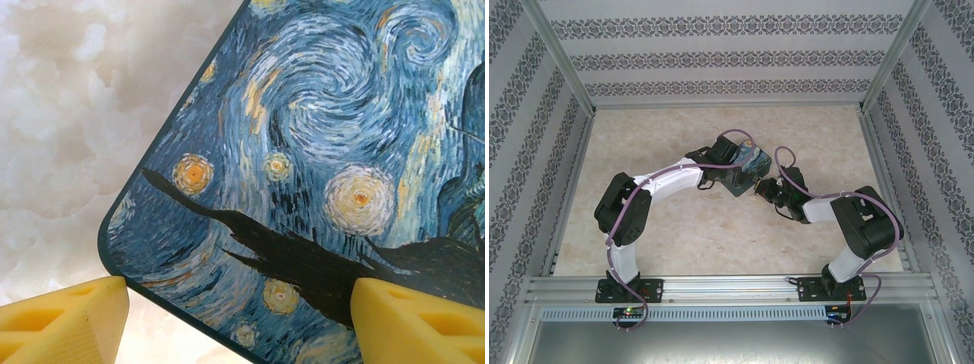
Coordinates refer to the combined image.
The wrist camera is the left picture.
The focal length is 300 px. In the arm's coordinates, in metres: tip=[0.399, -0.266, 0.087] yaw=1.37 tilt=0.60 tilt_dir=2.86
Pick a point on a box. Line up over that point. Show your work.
Box: pixel (303, 151)
Where the gripper would land: (238, 288)
Offset right in the image ≈ 0.023 m
Offset up in the image ≈ 0.048 m
Image right, in the arm's axes = (cos(yaw), sin(yaw)) = (cos(1.37), sin(1.37)) = (0.199, 0.980)
Image up, in the arm's axes = (-sin(yaw), cos(yaw)) = (-0.980, 0.199)
Move = offset right × image right + offset up × image up = 0.023 × (0.199, 0.980) + 0.048 × (-0.980, 0.199) = (-0.042, 0.032) m
Target = tip + move = (0.399, -0.266) + (-0.042, 0.032) = (0.357, -0.234) m
Length of the move = √((-0.042)² + 0.032²) = 0.053 m
Lined up already (within 0.02 m)? 0.053 ≥ 0.02, so no
